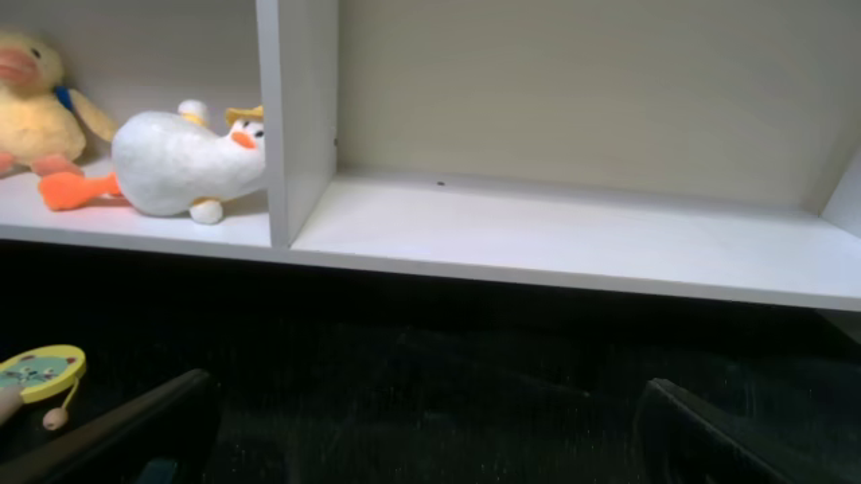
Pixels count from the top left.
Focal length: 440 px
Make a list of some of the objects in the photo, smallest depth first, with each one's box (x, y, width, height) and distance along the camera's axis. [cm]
yellow rattle drum: [0, 346, 86, 84]; 28.3 cm
white duck plush toy: [39, 101, 226, 124]; 29.9 cm
white shelf: [0, 160, 270, 89]; 32.2 cm
yellow duck plush toy: [0, 31, 117, 145]; 35.9 cm
white shelf: [292, 175, 569, 136]; 36.5 cm

